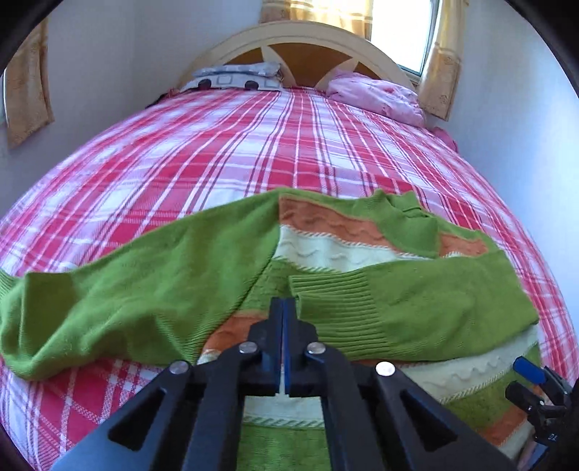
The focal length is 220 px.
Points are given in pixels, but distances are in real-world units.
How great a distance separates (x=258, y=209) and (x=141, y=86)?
1.756 m

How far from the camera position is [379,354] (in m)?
0.121

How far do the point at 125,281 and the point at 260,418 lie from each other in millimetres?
138

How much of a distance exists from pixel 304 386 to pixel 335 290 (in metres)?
0.095

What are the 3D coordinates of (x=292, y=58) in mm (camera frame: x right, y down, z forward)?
(52, -1160, 997)

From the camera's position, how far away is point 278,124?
1.502ft

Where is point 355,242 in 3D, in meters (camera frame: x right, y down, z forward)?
(0.069, -0.004, 0.204)

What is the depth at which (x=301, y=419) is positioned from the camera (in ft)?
0.321

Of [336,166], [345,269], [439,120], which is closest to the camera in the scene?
[345,269]

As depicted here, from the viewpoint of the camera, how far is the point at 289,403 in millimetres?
105

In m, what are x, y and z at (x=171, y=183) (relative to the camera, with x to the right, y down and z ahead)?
(-0.140, -0.079, 0.244)

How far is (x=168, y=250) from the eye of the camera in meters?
0.168

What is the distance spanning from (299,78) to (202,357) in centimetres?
149.8

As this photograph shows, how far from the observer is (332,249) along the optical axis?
192 millimetres

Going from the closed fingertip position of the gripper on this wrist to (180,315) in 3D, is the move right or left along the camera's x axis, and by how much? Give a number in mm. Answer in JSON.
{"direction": "left", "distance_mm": 64}

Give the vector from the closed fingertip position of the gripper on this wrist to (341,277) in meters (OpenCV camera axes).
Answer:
(0.043, -0.012, 0.030)

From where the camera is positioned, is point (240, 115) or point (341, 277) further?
point (240, 115)

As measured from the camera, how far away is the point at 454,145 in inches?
41.58

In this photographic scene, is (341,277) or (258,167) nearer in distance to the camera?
(341,277)

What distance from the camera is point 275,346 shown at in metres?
0.082

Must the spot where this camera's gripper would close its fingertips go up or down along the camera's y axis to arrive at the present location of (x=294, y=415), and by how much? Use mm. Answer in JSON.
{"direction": "down", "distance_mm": 61}

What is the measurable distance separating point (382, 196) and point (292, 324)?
0.214 meters

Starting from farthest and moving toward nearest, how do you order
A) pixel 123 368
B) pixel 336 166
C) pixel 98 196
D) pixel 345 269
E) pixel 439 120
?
pixel 439 120, pixel 336 166, pixel 98 196, pixel 345 269, pixel 123 368

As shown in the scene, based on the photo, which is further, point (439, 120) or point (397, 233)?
point (439, 120)

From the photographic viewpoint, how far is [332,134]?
447mm

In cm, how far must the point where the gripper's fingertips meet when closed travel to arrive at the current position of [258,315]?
2.1

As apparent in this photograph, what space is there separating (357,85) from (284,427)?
1270mm
